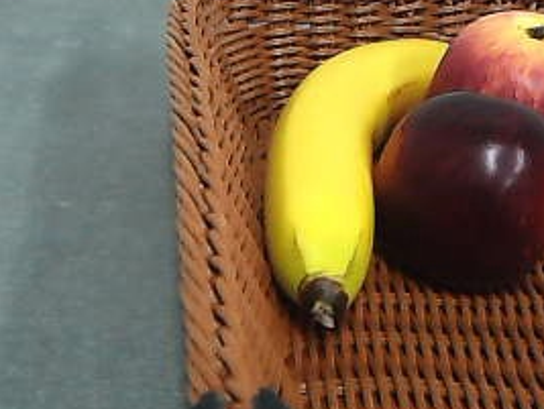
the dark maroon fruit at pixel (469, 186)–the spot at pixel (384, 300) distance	5.1 centimeters
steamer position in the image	no steamer in this image
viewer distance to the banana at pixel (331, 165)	32.2 centimeters
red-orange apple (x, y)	(530, 74)
